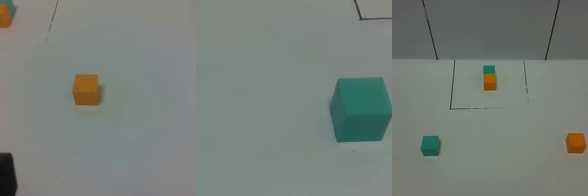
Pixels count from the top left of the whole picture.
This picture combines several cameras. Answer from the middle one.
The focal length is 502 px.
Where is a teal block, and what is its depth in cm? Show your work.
Location: (362, 110)
Opposite edges: (360, 77), (362, 141)
Size in the image = sqrt((362 - 360)^2 + (141 - 77)^2) = 64 px
True size: about 5.5 cm
Depth = focal length * true size / size in the image = 502 * 5.5 / 64 = 43.1 cm
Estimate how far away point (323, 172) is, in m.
0.415
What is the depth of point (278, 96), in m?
0.465
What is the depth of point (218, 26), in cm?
52.0
